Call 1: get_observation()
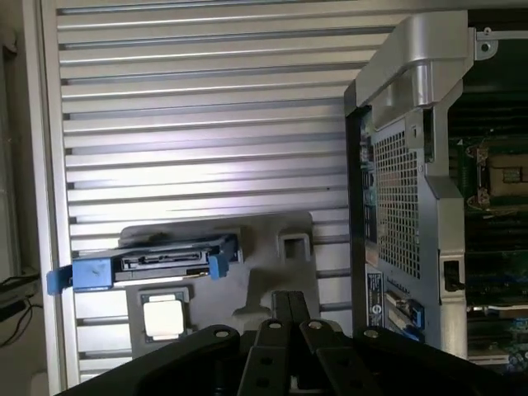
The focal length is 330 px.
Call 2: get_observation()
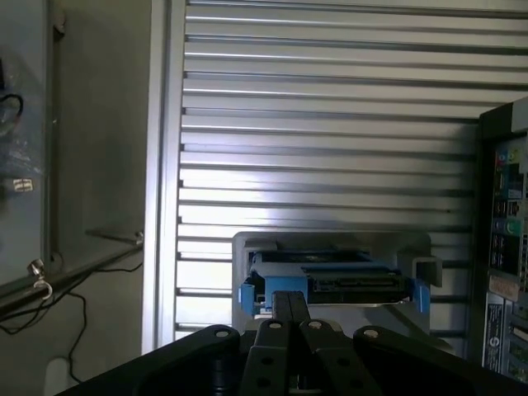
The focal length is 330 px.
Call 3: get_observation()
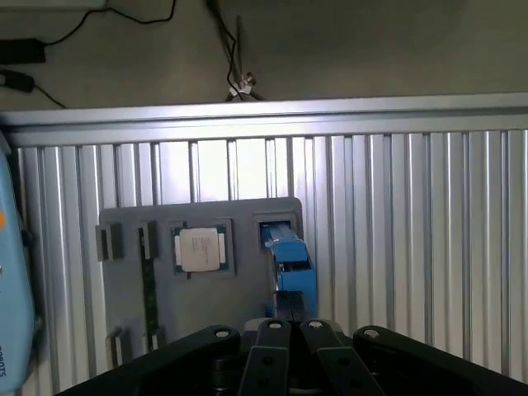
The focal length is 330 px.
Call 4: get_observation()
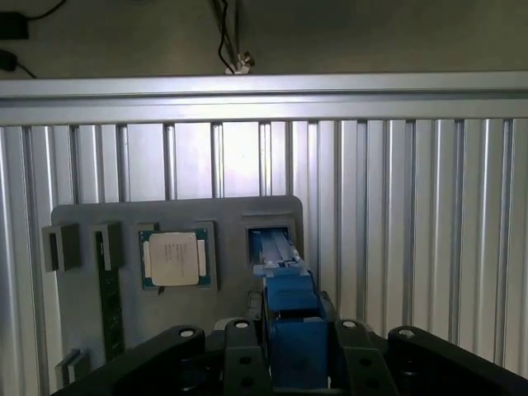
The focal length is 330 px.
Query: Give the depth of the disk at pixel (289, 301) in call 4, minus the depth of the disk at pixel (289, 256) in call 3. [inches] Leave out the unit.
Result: -2.1
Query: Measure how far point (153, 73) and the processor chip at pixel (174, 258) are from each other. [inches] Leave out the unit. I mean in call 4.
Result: 39.2
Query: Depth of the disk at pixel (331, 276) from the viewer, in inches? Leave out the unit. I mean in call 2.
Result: 8.2
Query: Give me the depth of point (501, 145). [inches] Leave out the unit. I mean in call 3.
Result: 13.0
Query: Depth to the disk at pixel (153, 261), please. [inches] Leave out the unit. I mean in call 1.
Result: 8.6
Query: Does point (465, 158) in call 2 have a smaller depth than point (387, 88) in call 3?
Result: yes
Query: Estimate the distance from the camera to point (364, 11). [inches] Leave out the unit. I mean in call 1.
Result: 14.4
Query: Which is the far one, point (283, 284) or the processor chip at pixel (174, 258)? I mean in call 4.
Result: processor chip at pixel (174, 258)
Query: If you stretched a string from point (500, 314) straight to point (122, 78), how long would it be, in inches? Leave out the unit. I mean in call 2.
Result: 50.0
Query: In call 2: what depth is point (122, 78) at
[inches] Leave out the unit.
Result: 46.4
